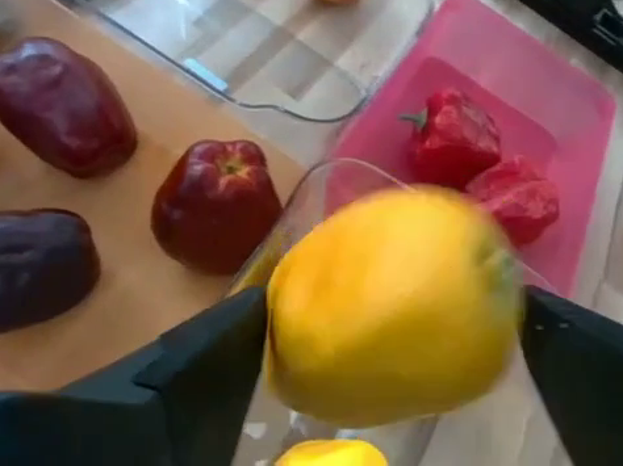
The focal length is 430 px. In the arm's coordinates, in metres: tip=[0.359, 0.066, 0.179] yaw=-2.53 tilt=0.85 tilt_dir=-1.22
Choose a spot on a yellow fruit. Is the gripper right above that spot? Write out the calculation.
Yellow fruit: pixel (388, 302)
Going straight down, the gripper lands at: (396, 307)
Error right in the image ~ -0.010 m
Error up in the image ~ -0.006 m
Image right, in the arm's axes = (cos(yaw), sin(yaw)) = (cos(-2.53), sin(-2.53)) = (-0.819, -0.574)
Image up, in the arm's axes = (-sin(yaw), cos(yaw)) = (0.574, -0.819)
Move = error right * image right + error up * image up = -0.010 * (-0.819, -0.574) + (-0.006) * (0.574, -0.819) = (0.005, 0.011) m
Goal = tip + move = (0.359, 0.066) + (0.005, 0.011) = (0.364, 0.077) m
Distance to move = sqrt(0.005**2 + 0.011**2) = 0.012 m
Lined up (within 0.02 m)? 0.012 < 0.02, so yes
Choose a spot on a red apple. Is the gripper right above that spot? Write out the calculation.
Red apple: pixel (213, 205)
Going straight down, the gripper lands at: (396, 307)
Error right in the image ~ -0.059 m
Error up in the image ~ 0.080 m
Image right, in the arm's axes = (cos(yaw), sin(yaw)) = (cos(-2.53), sin(-2.53)) = (-0.819, -0.574)
Image up, in the arm's axes = (-sin(yaw), cos(yaw)) = (0.574, -0.819)
Move = error right * image right + error up * image up = -0.059 * (-0.819, -0.574) + 0.080 * (0.574, -0.819) = (0.094, -0.032) m
Goal = tip + move = (0.359, 0.066) + (0.094, -0.032) = (0.453, 0.034) m
Distance to move = sqrt(0.094**2 + (-0.032)**2) = 0.099 m
Lined up (within 0.02 m)? 0.099 >= 0.02, so no
